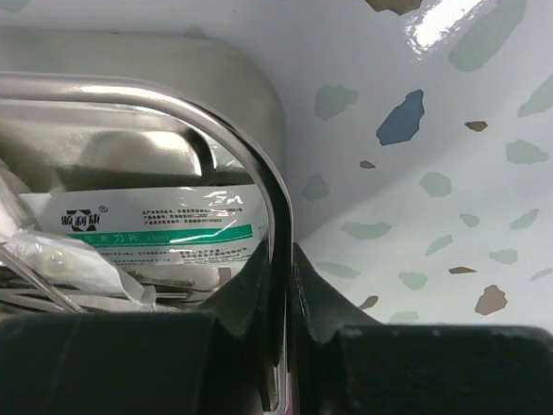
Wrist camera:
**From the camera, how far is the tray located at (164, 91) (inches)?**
3 in.

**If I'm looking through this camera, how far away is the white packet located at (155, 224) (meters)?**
0.14 m.

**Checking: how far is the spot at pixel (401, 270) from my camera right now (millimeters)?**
157 mm.

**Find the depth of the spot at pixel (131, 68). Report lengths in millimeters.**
95 mm.

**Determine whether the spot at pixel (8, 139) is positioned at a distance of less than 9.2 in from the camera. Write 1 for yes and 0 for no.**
1

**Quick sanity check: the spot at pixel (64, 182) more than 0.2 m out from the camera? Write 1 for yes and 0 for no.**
0

